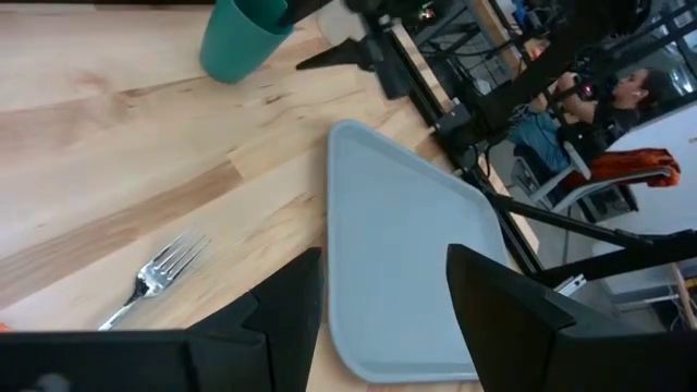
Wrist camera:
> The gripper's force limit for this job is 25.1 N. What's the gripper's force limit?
25.1 N
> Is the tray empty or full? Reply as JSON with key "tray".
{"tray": "empty"}
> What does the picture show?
A robot's gripper view of a wooden table with a fork, a pale grey tray and a teal cup.
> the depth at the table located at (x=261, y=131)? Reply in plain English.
The table located at (x=261, y=131) sits about 438 mm away.
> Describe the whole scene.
A pale grey tray, a metal fork and a teal cup are on a light wooden tabletop, with black gripper fingers in the foreground. Another black robotic arm reaches in near the cup. In the background, a person sits in a chair with a reddish-orange garment on it.
